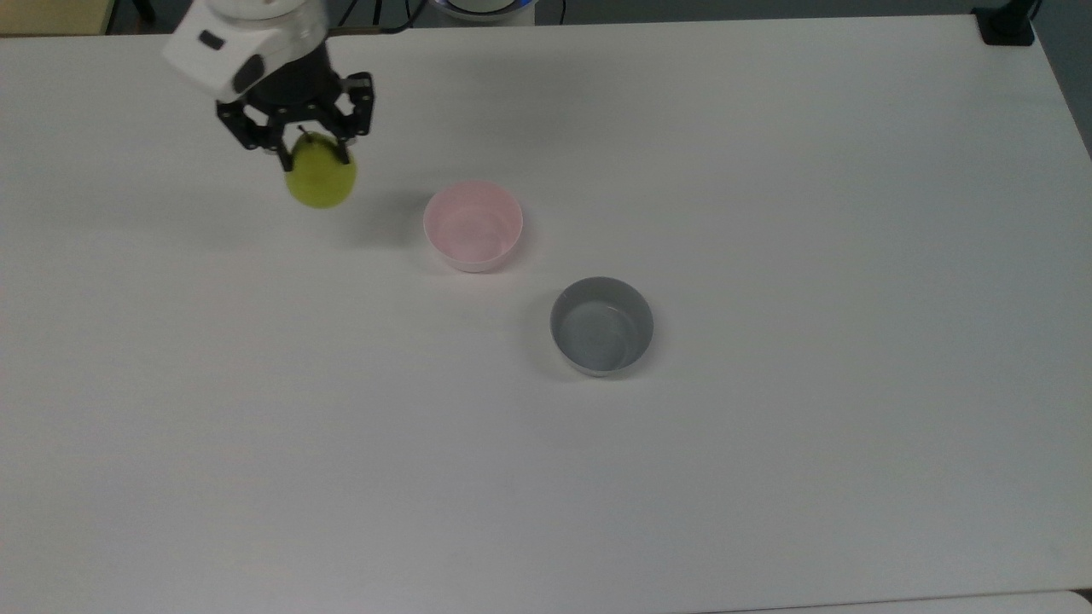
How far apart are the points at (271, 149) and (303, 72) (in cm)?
13.1
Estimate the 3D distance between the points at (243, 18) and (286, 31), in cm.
3.1
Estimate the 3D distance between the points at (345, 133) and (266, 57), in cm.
16.0
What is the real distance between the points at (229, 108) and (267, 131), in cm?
5.6
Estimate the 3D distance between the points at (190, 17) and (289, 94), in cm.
9.3
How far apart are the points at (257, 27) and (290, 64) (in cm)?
5.4
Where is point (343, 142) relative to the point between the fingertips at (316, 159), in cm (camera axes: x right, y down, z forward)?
3.6, -1.0, -3.0
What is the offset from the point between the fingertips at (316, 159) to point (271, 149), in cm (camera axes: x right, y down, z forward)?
-2.9, 0.0, -4.5
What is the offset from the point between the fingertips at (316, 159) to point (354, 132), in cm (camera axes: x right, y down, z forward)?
4.8, -1.9, -3.4
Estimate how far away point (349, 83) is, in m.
0.691
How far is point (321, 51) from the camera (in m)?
0.629
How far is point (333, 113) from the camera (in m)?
0.718
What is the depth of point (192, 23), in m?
0.566
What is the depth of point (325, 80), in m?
0.653
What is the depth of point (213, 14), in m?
0.564
